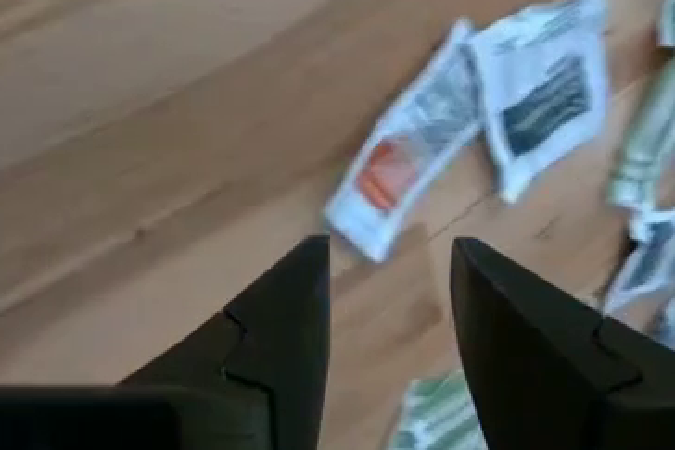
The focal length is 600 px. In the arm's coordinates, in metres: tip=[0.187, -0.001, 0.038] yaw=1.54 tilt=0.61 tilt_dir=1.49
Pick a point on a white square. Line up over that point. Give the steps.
White square: pixel (538, 102)
Where the gripper would land: (273, 190)
Gap right in the picture ~ 0.089 m
Gap up in the picture ~ 0.008 m
Picture right, in the arm's axes = (cos(yaw), sin(yaw)) = (cos(1.54), sin(1.54)) = (0.031, 1.000)
Picture up, in the arm's axes = (-sin(yaw), cos(yaw)) = (-1.000, 0.031)
Move = gap right * picture right + gap up * picture up = 0.089 * (0.031, 1.000) + 0.008 * (-1.000, 0.031) = (-0.005, 0.089) m
Target = tip + move = (0.187, -0.001) + (-0.005, 0.089) = (0.182, 0.088) m
Distance to move = sqrt((-0.005)**2 + 0.089**2) = 0.089 m
Already lined up (within 0.02 m)? 0.089 >= 0.02, so no
